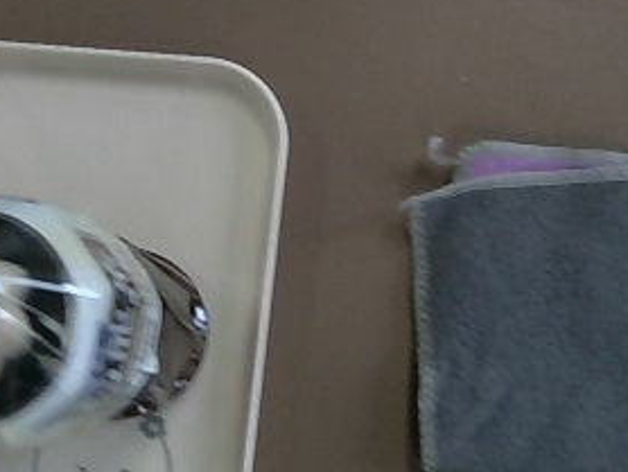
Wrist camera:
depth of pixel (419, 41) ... 0.420 meters
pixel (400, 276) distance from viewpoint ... 0.409 meters
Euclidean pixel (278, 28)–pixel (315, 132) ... 0.046 meters
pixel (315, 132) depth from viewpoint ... 0.417 meters
